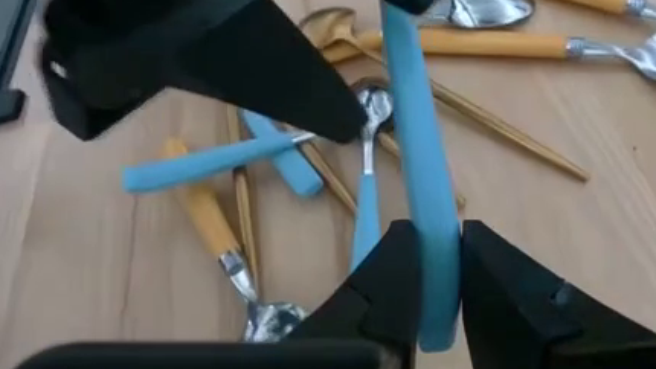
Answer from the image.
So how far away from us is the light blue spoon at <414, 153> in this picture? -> 10.5 centimetres, roughly.
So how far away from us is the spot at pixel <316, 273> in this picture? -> 23.7 centimetres, roughly.
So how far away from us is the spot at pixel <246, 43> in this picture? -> 14.2 centimetres, roughly.
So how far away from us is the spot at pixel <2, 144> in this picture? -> 35.4 centimetres, roughly.
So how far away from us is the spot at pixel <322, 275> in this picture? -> 23.6 centimetres, roughly.
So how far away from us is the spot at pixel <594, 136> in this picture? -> 22.8 centimetres, roughly.
